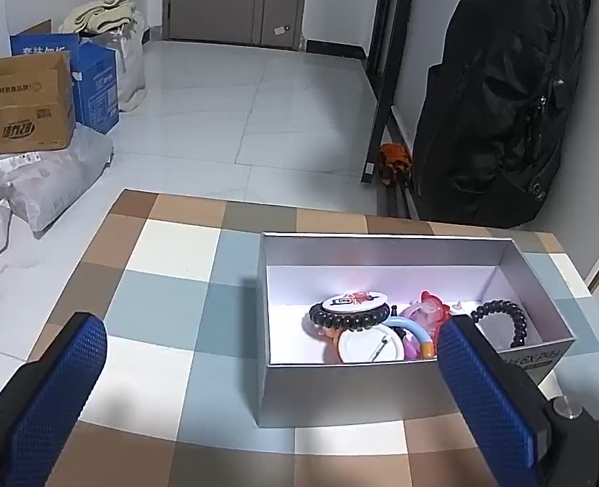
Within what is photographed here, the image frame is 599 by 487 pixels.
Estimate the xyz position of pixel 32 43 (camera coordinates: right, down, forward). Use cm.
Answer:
(-78.5, -57.9, 96.7)

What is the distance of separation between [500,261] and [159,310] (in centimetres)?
24.4

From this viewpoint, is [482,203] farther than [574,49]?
Yes

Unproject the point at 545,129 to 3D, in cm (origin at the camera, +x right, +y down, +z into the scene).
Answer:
(32.0, -13.8, 46.7)

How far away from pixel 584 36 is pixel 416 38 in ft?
2.940

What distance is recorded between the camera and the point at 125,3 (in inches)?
45.49

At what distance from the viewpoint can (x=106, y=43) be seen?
1190 mm

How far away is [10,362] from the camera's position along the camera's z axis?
625mm

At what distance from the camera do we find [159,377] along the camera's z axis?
0.760 ft

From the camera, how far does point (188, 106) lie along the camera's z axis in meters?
1.529

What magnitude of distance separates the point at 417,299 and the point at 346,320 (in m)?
0.080

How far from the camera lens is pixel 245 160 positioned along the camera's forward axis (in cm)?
127.6

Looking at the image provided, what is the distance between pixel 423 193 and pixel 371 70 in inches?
67.07

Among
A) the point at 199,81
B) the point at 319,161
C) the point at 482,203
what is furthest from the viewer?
the point at 199,81

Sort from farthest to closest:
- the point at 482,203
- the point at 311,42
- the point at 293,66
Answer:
the point at 311,42, the point at 293,66, the point at 482,203

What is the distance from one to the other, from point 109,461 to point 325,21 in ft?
8.157

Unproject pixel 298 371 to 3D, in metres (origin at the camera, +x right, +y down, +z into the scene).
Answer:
(0.000, 0.057, 0.183)

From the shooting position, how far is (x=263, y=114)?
1.558 meters

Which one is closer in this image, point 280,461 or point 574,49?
point 280,461

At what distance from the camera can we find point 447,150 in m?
0.570

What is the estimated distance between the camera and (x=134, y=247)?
312 mm

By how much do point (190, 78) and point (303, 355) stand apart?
178.8 centimetres

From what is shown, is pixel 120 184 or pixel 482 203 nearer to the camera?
pixel 482 203
